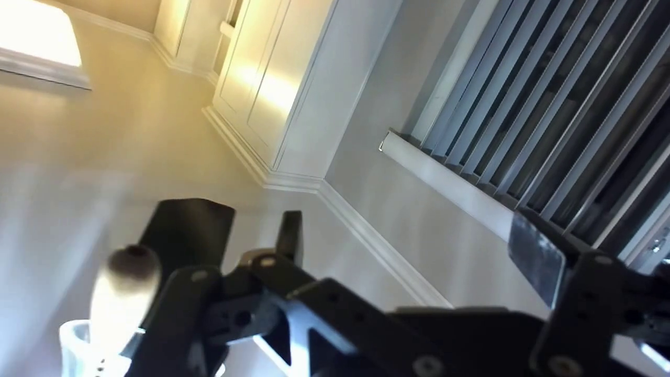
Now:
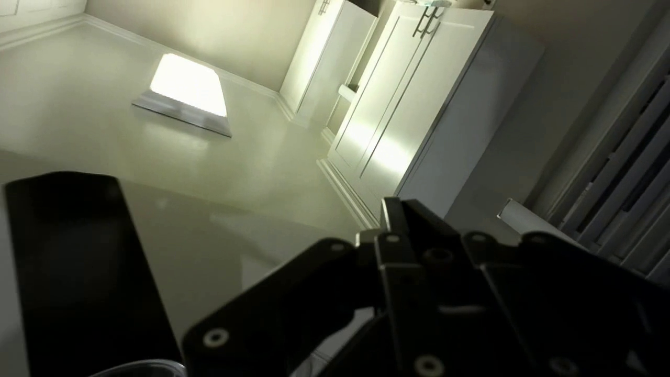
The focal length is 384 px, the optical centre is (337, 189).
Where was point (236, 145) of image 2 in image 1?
[100, 99]
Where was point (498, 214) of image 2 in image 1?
[380, 147]
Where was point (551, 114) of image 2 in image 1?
[421, 43]
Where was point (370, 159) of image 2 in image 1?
[255, 102]
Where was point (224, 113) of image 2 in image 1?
[78, 62]
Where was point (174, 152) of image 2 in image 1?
[14, 114]
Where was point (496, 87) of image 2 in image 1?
[369, 18]
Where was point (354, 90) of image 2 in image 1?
[233, 26]
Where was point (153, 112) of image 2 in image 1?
out of view
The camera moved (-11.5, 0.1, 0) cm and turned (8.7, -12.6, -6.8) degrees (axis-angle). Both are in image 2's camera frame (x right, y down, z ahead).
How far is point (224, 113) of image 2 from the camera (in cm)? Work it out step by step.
Match in image 1: (78, 62)
Lens distortion: small
With the camera's turn undone = (78, 62) rotated by (-8.7, 12.6, 6.8) degrees = (204, 113)
Disparity in x = 204 - 224 = -20 px
Pixels from centre = 204 - 337 = -133 px
Depth = (focal length * move right - pixels from centre * move ahead) / disparity = (384 * (-11.5) - (-133) * 0) / (-20) = (-4416 - 0) / (-20) = -4416 / (-20) = 220.8 cm
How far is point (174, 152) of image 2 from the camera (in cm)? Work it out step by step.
Match in image 1: (14, 114)
Lens distortion: small
With the camera's turn undone = (14, 114) rotated by (-8.7, 12.6, 6.8) degrees = (148, 152)
Disparity in x = 148 - 174 = -26 px
Pixels from centre = 148 - 337 = -189 px
Depth = (focal length * move right - pixels from centre * move ahead) / disparity = (384 * (-11.5) - (-189) * 0) / (-26) = (-4416 - 0) / (-26) = -4416 / (-26) = 169.8 cm
